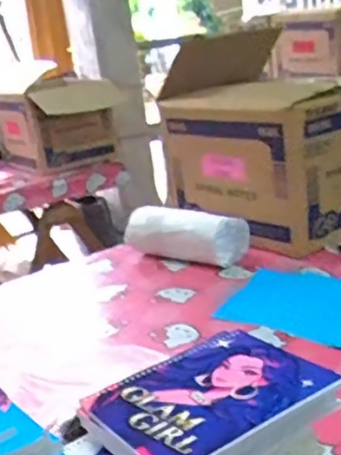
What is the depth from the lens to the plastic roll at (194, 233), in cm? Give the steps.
Edges: (126, 225), (249, 247)
Physical size across the view ≈ 26.8 cm
Size in the image = √((249 − 126)² + (247 − 225)²) = 125 px
Focal length ≈ 640 px
Distance from the camera = focal length × physical size ÷ size in the image = 640 × 26.8 ÷ 125 = 137.2 cm
